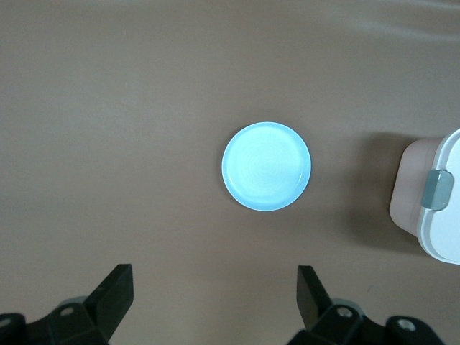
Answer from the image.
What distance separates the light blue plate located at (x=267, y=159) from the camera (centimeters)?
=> 59.1cm
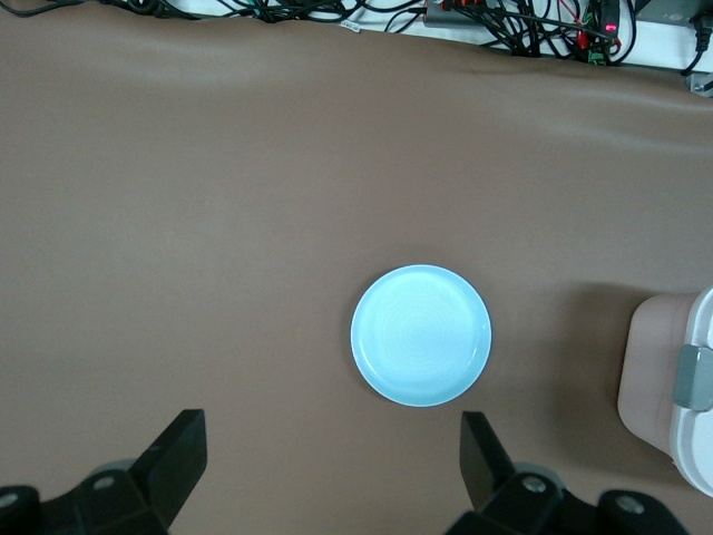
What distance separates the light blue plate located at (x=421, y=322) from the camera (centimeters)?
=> 58.2cm
